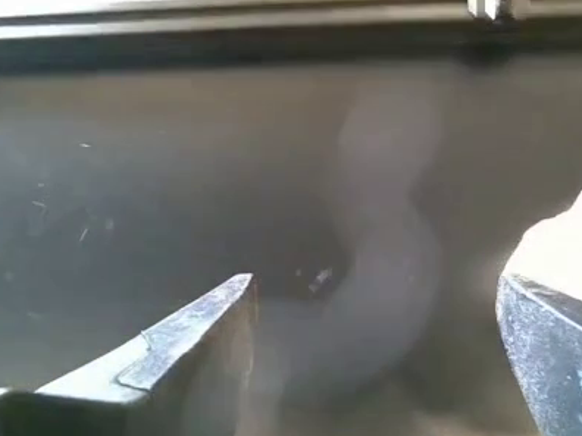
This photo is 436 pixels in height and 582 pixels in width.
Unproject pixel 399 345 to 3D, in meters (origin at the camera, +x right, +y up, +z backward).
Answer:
(0.045, -0.053, -0.195)

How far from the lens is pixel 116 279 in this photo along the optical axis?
0.742 ft

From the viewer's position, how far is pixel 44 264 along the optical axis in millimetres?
235

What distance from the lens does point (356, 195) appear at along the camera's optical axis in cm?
21.6

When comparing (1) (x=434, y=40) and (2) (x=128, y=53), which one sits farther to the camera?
(2) (x=128, y=53)

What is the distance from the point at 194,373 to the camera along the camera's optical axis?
0.233 feet

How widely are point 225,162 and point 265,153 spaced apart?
0.02 metres

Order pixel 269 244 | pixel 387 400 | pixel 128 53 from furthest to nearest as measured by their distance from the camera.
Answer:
1. pixel 128 53
2. pixel 269 244
3. pixel 387 400

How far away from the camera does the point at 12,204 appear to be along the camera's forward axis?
0.811ft

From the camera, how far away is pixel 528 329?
0.09 m

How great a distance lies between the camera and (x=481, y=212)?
0.20m

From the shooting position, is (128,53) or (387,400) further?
(128,53)

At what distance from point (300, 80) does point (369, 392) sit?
15.0 cm

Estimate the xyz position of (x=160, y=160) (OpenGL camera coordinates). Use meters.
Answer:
(-0.062, 0.028, -0.239)

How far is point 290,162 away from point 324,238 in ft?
0.13

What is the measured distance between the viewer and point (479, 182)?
207mm

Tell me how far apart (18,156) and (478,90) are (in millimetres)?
231

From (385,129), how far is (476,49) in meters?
0.06

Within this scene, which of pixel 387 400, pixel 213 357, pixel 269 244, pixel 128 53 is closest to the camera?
pixel 213 357

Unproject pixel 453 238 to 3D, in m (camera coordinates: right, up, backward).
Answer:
(0.071, -0.009, -0.202)

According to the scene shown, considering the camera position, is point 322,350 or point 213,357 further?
point 322,350

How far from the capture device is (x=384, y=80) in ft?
0.75

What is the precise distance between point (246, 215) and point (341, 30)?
0.10 m
